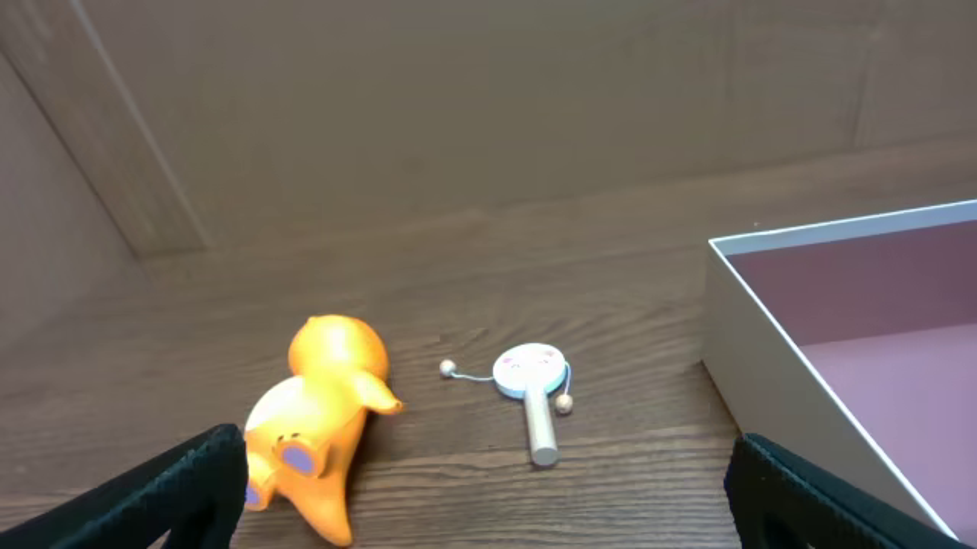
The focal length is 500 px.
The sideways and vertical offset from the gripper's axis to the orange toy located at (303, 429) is 9.2 cm to the left and 10.2 cm down.
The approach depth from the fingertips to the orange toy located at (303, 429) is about 11.4 cm.
